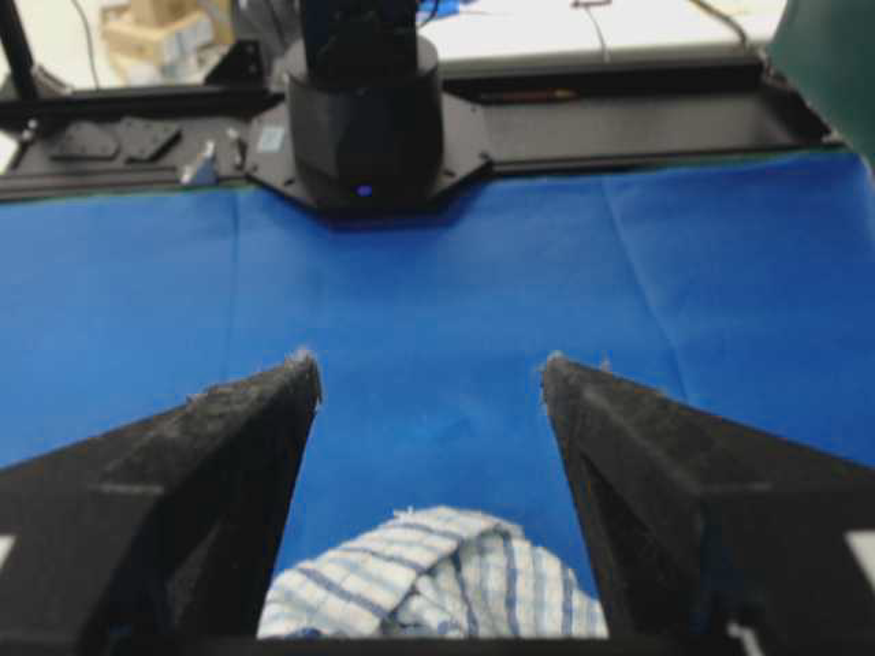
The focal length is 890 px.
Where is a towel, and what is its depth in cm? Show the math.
Position in the image: (439, 573)
Edges: (285, 572), (572, 572)
Apparent size = 572 - 285 = 287 px
Physical size ≈ 13.4 cm
Depth = focal length × physical size / apparent size = 890 × 13.4 / 287 = 41.6 cm
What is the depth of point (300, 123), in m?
0.687
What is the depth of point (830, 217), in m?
0.683
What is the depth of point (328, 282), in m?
0.631
